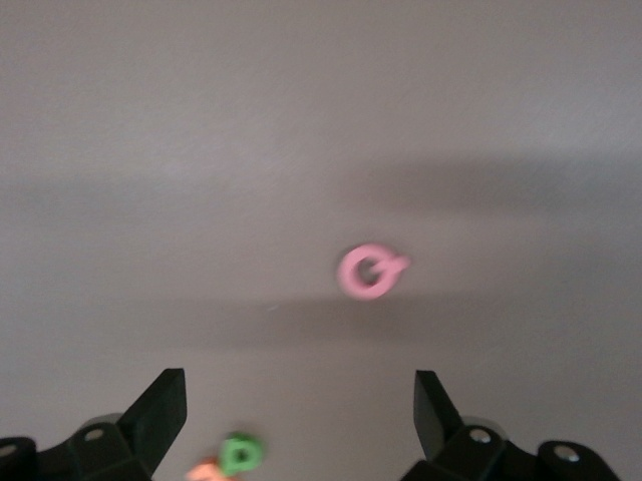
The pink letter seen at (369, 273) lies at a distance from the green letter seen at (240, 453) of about 0.161 metres.
